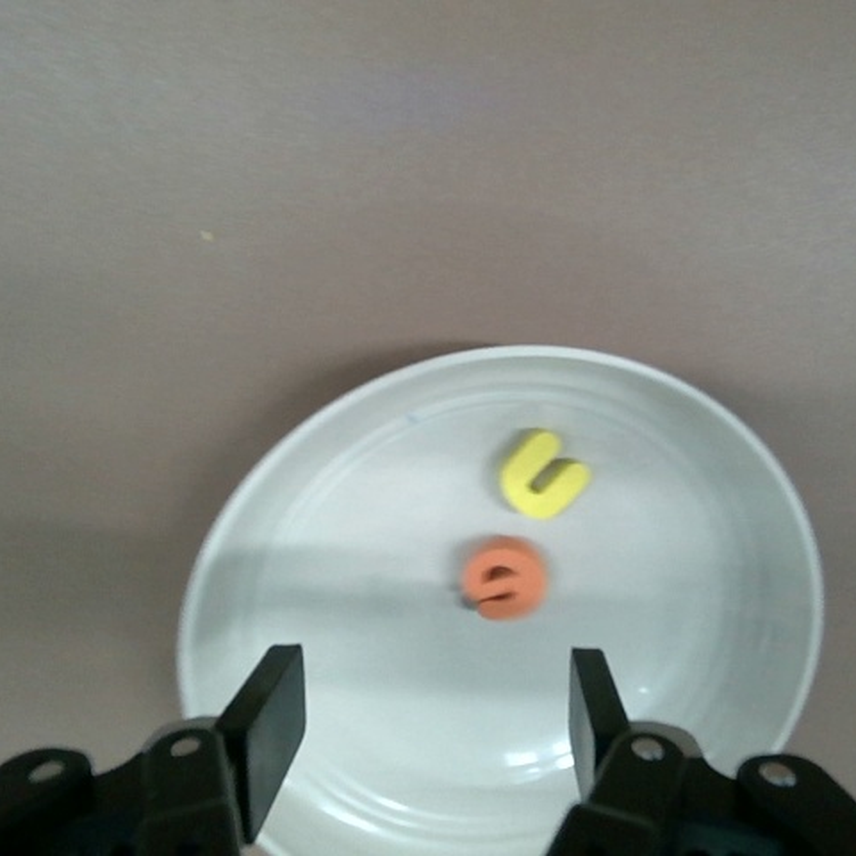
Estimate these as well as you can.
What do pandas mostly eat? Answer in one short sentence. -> Pandas mostly eat bamboo.
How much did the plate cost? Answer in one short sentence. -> The photo can't tell me what the plate cost.
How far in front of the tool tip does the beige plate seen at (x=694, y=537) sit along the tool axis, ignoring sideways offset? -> 0.067 m
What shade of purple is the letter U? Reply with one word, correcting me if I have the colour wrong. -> Yellow
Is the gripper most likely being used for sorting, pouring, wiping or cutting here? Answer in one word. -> Sorting
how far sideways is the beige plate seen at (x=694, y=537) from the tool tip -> 0.081 m to the right
